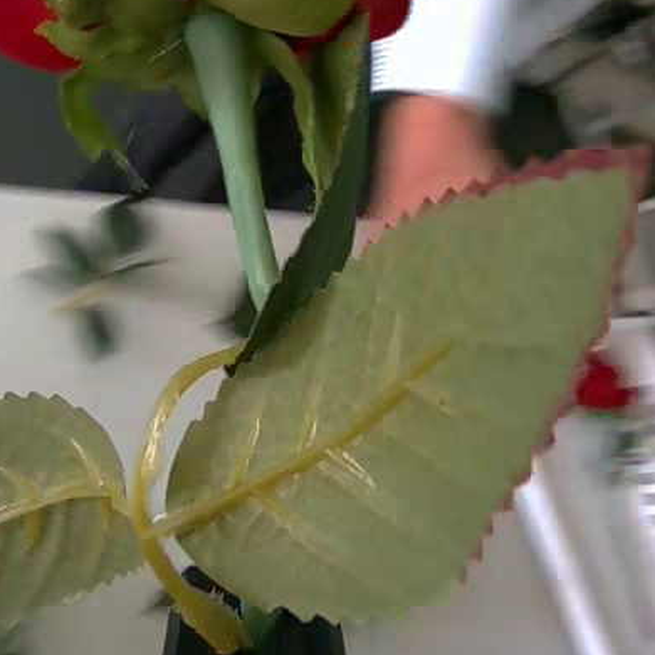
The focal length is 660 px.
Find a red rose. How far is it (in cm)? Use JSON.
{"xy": [598, 385], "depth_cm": 79.5}
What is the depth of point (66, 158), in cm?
149.4
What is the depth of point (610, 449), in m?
0.775
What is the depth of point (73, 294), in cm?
50.5
